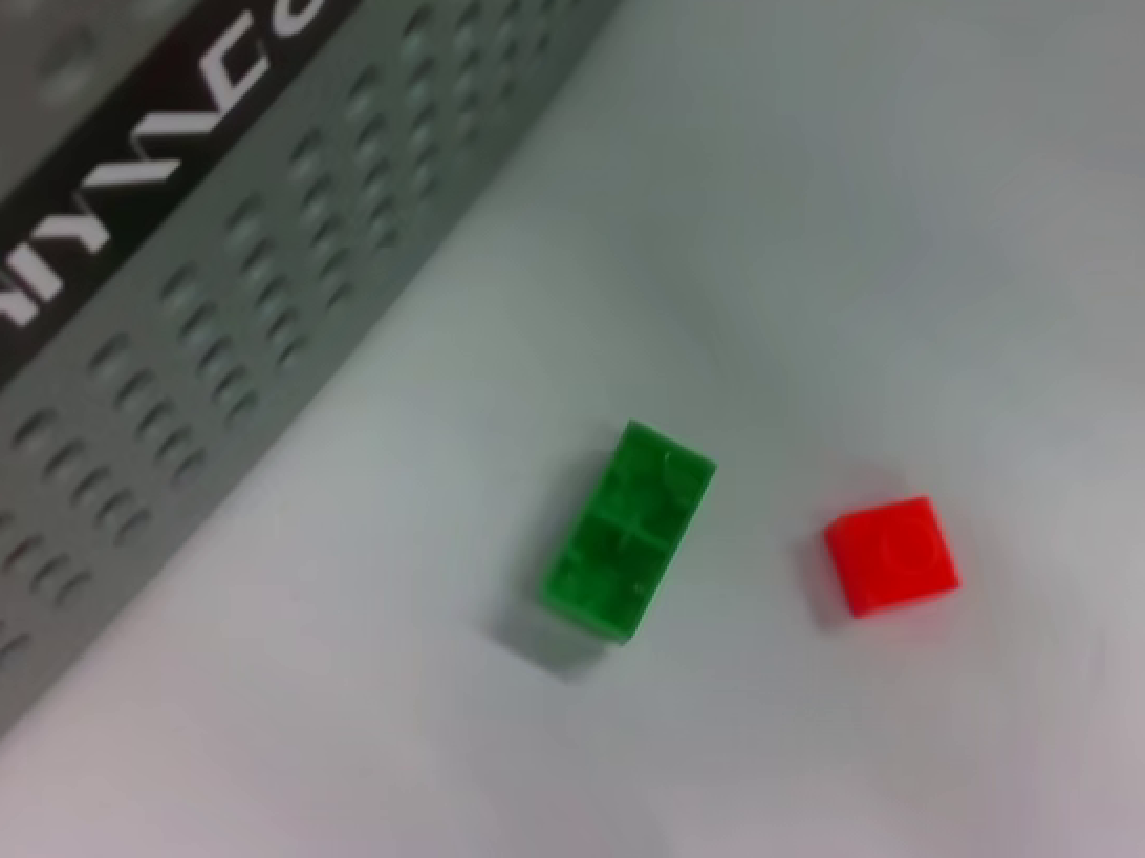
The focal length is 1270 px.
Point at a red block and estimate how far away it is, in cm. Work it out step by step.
Position in the image: (892, 559)
Edges: (837, 573), (942, 538)
Size in the image = √((942 - 837)² + (573 - 538)²) = 111 px
Actual size ≈ 1.7 cm
Distance = focal length × actual size / size in the image = 1270 × 1.7 / 111 = 19.5 cm
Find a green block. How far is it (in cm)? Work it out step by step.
Position in the image: (602, 580)
Edges: (579, 624), (676, 443)
Size in the image = √((676 - 579)² + (624 - 443)²) = 205 px
Actual size ≈ 3.2 cm
Distance = focal length × actual size / size in the image = 1270 × 3.2 / 205 = 19.8 cm
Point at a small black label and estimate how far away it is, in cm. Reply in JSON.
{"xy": [76, 219], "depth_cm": 10.8}
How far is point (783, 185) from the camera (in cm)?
22.9
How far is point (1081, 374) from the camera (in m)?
0.221
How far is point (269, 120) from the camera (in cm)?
12.7
